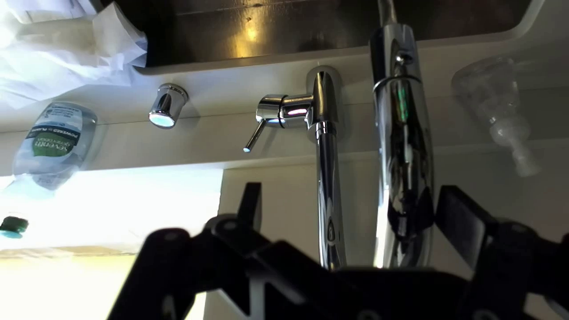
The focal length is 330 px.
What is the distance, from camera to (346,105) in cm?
55.5

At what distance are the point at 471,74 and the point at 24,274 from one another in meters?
1.645

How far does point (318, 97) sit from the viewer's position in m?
0.458

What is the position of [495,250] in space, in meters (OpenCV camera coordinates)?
(0.062, 0.027, 0.097)

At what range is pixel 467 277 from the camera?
1.311ft

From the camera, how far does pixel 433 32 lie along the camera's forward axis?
48.8 centimetres

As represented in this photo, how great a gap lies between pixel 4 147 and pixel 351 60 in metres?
0.629

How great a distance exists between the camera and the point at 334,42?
50.7cm

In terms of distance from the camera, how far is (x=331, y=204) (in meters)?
0.376

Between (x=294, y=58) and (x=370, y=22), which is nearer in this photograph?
(x=294, y=58)

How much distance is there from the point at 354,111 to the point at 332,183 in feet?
0.654

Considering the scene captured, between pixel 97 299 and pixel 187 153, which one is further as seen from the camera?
pixel 97 299

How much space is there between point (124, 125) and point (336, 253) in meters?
0.452

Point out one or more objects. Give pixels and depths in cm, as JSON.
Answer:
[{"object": "faucet lever", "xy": [284, 111], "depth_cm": 46.1}]

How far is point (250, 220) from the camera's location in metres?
0.127

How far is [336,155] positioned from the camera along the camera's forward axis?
0.420m

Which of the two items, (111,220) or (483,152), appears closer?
(483,152)

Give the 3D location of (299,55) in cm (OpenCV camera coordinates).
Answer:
(1.8, -15.6, 48.4)
